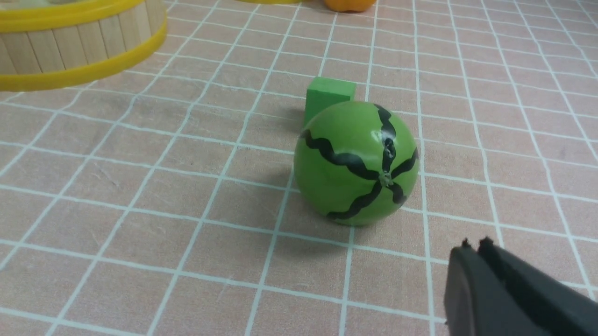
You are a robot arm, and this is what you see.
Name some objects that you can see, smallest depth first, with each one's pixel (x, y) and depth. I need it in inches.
green toy watermelon: [356, 163]; 9.1 in
green block: [323, 93]; 12.9 in
round wooden yellow basket: [51, 44]; 13.8 in

